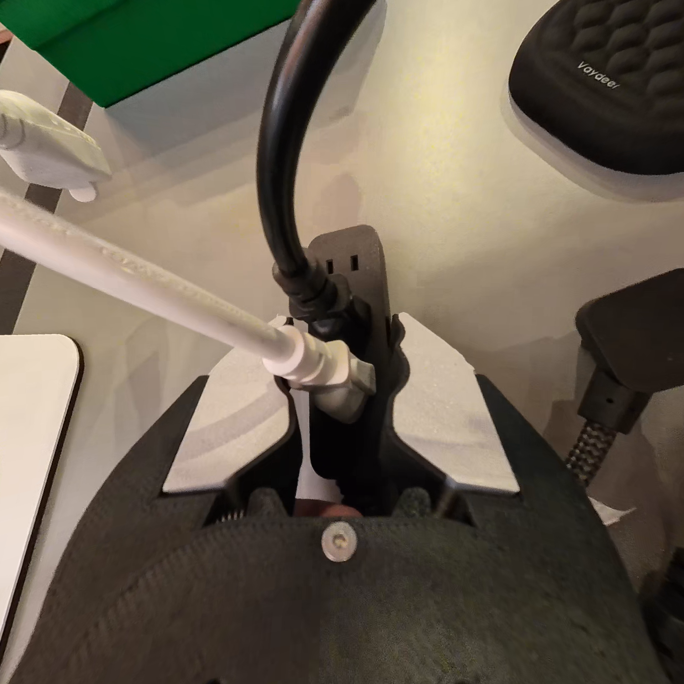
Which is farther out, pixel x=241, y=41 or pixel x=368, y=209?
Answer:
pixel x=241, y=41
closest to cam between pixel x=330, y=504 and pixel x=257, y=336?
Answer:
pixel x=257, y=336
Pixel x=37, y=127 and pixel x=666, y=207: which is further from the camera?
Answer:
pixel x=666, y=207
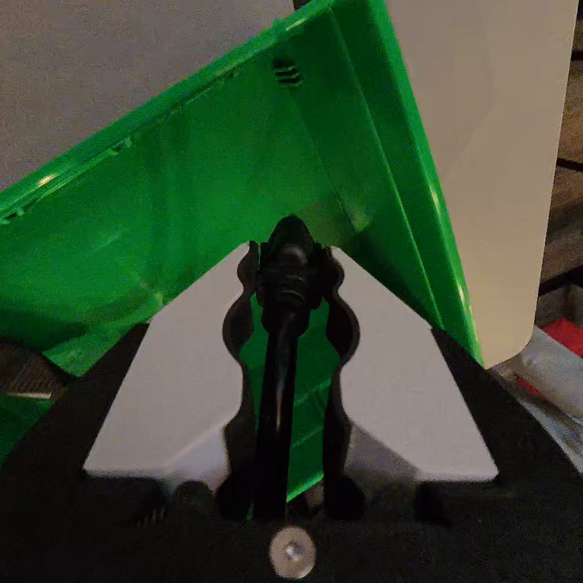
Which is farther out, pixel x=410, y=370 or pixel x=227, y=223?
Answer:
pixel x=227, y=223
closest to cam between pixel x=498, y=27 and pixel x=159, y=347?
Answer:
pixel x=159, y=347
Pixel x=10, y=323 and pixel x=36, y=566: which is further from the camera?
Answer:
pixel x=10, y=323
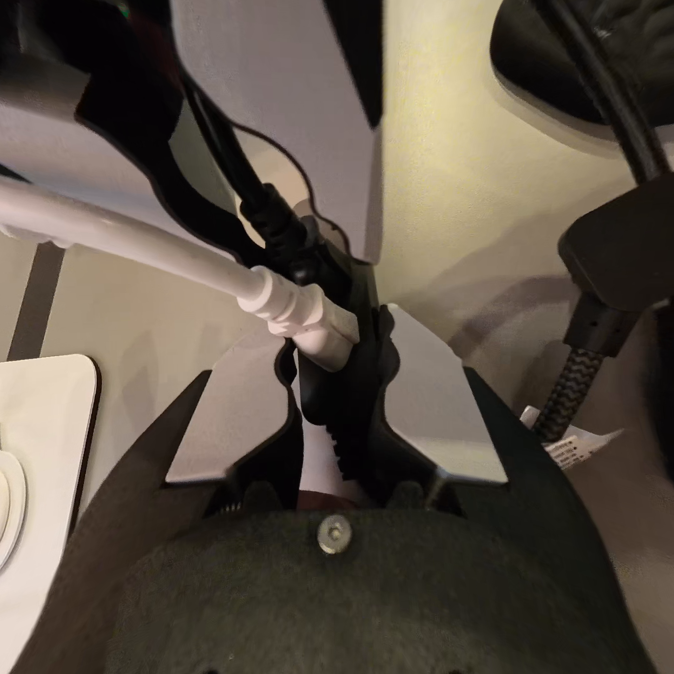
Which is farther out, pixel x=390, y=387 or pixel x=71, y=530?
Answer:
pixel x=71, y=530
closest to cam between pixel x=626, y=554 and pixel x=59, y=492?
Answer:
pixel x=626, y=554
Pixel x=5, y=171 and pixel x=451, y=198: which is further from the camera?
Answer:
pixel x=451, y=198
